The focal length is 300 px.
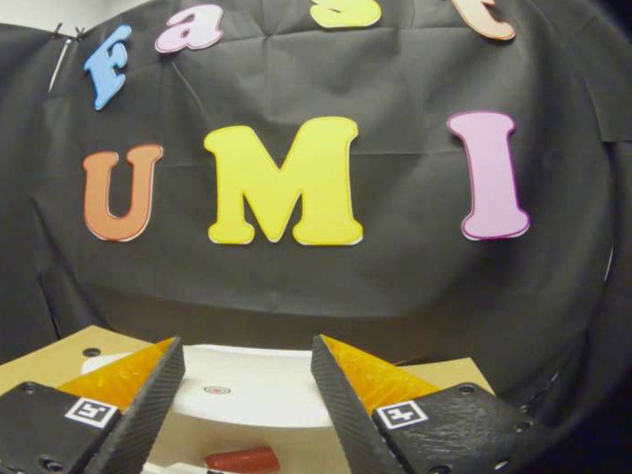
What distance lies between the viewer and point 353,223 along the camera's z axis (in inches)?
23.65

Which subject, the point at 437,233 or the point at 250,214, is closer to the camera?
the point at 437,233

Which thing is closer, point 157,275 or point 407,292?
point 407,292

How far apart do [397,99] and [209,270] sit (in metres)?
0.629

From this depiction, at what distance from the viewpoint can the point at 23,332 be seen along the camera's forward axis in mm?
578

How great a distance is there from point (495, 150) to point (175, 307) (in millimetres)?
880

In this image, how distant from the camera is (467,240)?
0.551m

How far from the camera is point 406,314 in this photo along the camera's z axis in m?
0.599

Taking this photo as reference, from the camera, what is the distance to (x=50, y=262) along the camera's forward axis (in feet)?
2.310

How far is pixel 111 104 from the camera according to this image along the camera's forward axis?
0.636 m

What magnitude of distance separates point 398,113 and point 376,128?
0.223 ft

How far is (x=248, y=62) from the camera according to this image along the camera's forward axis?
1.886 feet

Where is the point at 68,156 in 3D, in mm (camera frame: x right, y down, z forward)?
(-812, -302, 662)

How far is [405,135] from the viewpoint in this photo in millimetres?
558

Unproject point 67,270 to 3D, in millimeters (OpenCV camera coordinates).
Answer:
(-835, 155, 708)

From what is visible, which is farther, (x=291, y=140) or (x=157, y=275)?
(x=157, y=275)

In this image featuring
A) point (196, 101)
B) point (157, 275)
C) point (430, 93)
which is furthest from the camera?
point (157, 275)

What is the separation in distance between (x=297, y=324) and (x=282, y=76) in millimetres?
661

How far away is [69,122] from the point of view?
651 millimetres

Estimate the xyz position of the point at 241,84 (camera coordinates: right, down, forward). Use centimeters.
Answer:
(-16.2, -41.4, 58.1)

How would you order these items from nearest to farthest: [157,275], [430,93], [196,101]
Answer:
[430,93]
[196,101]
[157,275]

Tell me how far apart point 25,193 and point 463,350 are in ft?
4.828

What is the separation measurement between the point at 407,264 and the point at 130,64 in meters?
1.021
